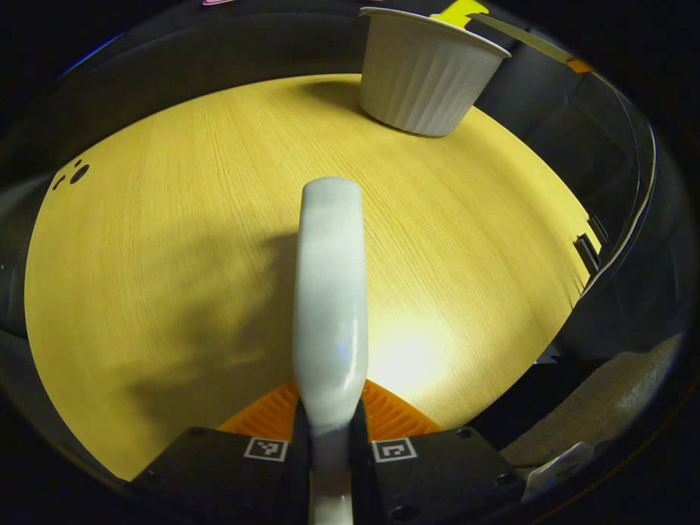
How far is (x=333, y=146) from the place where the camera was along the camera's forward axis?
0.901 feet

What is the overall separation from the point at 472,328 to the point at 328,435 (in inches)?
7.34

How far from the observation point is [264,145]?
0.847 ft

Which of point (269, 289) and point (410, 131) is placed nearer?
point (269, 289)

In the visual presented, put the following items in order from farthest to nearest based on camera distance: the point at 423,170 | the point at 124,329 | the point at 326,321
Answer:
1. the point at 423,170
2. the point at 124,329
3. the point at 326,321

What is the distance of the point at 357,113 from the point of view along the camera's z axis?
0.320 m

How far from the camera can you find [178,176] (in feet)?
0.719

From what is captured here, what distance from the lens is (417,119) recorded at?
0.285m

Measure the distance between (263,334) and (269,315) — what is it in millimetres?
19

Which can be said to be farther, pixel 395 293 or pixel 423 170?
pixel 423 170

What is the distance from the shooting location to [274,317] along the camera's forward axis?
0.186 metres

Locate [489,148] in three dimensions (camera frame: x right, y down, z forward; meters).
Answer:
(0.272, -0.248, 0.361)

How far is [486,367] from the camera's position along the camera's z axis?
200 millimetres

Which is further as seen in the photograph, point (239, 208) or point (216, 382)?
point (239, 208)

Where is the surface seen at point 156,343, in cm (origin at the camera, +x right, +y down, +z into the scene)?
(-17.0, 8.1, 15.2)

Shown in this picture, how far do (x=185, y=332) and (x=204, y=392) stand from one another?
0.201 feet

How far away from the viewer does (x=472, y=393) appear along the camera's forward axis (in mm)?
188

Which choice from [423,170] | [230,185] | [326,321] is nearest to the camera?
[326,321]

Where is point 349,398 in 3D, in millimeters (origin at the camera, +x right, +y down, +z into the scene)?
(1, 66, 90)

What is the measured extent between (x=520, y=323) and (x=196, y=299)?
34.3cm

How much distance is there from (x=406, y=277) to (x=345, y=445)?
0.169 m

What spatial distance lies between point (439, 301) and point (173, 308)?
0.245m

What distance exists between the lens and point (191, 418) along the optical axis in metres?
0.133
